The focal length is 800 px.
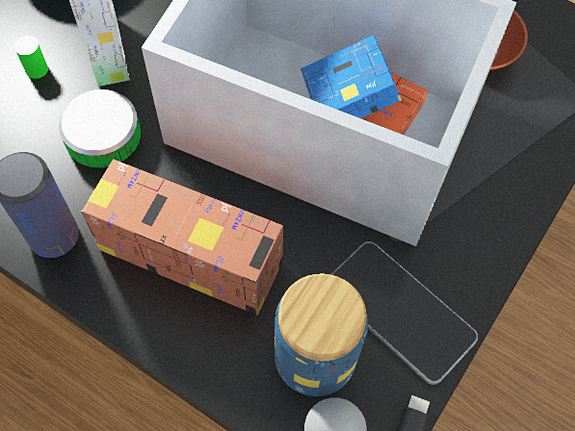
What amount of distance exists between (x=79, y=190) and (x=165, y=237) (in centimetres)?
17.3

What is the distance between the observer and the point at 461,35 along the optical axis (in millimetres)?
823

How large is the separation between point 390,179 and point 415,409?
219 mm

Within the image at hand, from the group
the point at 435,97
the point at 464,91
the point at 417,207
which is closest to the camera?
the point at 464,91

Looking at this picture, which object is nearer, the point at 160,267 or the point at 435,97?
the point at 160,267

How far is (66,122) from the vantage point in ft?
2.841

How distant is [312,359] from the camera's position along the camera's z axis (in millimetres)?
669

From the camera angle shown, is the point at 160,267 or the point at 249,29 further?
the point at 249,29

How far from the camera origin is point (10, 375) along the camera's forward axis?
156.7 cm

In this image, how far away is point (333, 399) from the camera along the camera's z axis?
0.729 m

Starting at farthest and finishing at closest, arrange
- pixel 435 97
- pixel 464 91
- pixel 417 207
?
pixel 435 97, pixel 417 207, pixel 464 91

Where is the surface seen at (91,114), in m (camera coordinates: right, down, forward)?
(-0.213, -0.109, 0.871)

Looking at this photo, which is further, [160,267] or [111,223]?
[160,267]

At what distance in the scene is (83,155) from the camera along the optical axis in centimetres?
85.6

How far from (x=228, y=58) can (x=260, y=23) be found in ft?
0.187

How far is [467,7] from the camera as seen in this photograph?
0.787m

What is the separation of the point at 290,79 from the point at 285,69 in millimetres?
15

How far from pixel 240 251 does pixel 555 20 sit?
52.0 cm

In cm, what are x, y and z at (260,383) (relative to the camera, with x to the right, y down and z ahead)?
(-2.6, 16.3, 77.9)

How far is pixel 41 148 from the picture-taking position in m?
0.892

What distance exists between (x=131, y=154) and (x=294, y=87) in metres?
0.202

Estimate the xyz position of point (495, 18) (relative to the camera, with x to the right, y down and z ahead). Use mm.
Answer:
(198, -187, 763)

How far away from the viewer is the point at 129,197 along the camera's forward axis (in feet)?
2.507
